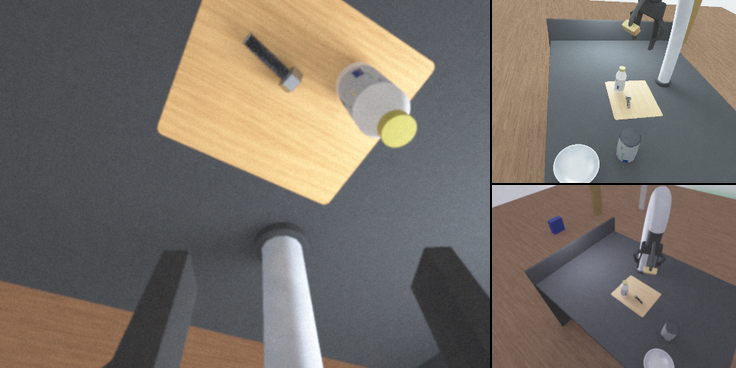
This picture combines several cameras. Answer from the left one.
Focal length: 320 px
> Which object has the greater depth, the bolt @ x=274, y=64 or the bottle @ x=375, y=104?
The bolt, by depth.
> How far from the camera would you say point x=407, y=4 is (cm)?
Around 33.8 centimetres.
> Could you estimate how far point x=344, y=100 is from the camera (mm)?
Looks like 347 millimetres.
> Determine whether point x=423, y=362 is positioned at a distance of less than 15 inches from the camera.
no
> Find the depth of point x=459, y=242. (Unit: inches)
Around 20.7 inches.
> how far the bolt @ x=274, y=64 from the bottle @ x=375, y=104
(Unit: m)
Somewhere around 0.128 metres.
